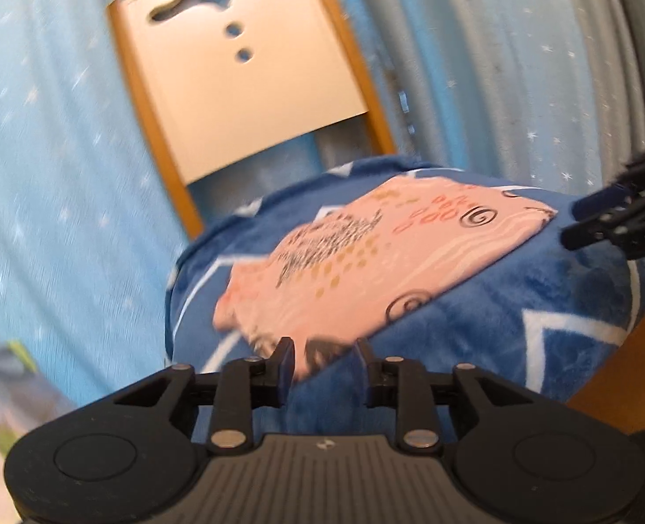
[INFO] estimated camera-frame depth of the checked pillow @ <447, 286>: Not found.
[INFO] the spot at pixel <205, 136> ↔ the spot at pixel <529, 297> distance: 46.2 centimetres.
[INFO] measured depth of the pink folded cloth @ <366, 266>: 26.2 centimetres.
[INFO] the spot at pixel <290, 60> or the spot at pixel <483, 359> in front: The spot at pixel <483, 359>.
